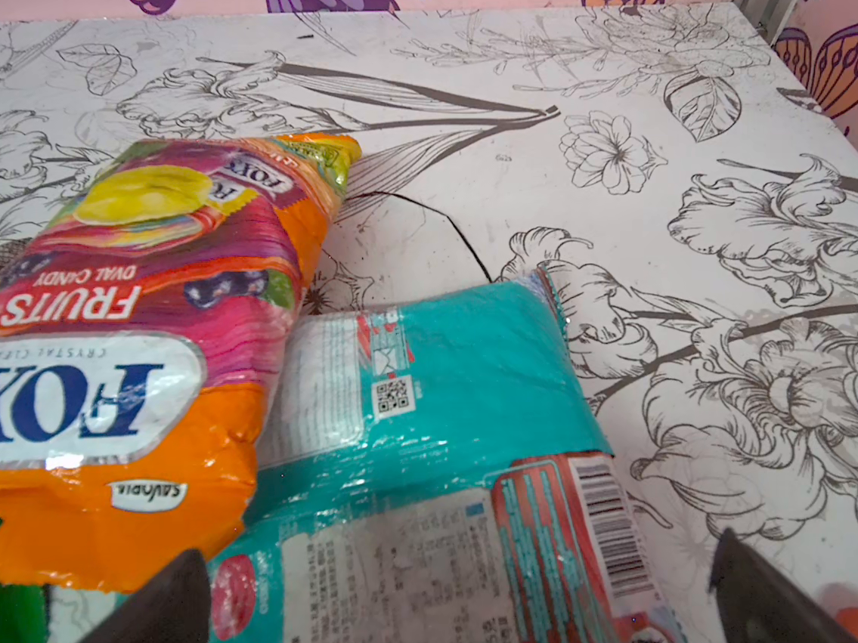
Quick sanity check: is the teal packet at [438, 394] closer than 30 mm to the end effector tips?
No.
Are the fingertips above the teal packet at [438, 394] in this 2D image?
No.
